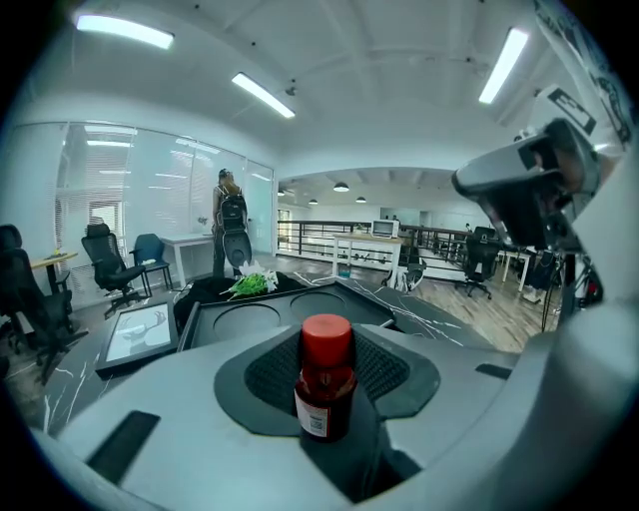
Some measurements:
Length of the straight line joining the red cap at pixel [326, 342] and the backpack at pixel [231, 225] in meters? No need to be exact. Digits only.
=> 1.7
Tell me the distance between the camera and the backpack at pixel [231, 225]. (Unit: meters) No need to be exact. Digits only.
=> 1.5
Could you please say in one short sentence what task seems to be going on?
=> The robot seems to be handling a small bottle with its gripper.
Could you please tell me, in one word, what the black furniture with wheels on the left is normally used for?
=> Sitting
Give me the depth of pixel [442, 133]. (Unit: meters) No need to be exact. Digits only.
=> 2.0
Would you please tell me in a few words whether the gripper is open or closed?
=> Closed around a bottle
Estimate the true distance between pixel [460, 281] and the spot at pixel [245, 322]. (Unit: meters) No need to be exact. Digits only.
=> 3.5
